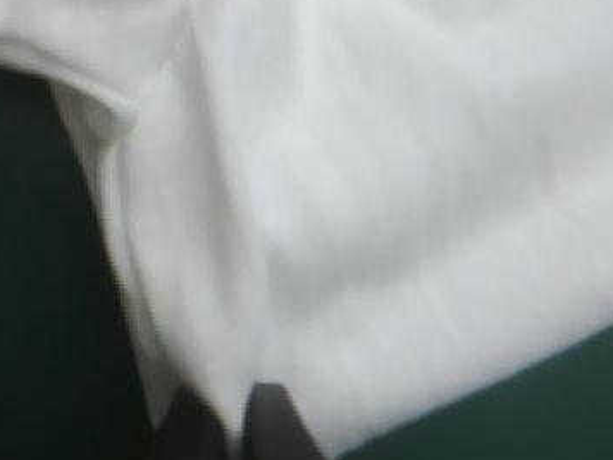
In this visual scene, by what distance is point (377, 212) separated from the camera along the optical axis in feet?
0.42

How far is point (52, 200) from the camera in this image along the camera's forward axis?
5.07 inches

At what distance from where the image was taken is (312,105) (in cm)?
12.7

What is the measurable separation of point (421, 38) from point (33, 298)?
72 millimetres

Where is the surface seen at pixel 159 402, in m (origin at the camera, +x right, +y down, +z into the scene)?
(-0.022, 0.026, 0.128)

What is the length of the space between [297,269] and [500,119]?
4.1cm

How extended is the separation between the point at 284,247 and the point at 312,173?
0.01 meters

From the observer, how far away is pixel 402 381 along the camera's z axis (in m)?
0.13

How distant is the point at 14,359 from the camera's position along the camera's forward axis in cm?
12.9

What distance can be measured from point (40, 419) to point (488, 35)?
0.09m

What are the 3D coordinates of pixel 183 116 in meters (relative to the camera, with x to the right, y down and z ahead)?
(-0.018, -0.016, 0.120)

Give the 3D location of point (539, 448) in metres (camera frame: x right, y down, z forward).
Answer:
(0.039, 0.037, 0.149)

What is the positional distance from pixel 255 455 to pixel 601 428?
8.0cm

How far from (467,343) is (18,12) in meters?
0.08

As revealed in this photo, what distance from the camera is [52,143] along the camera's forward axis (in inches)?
5.04

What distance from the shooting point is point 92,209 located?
130mm

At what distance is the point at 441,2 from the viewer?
13.7 centimetres

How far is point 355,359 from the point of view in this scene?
0.429 feet
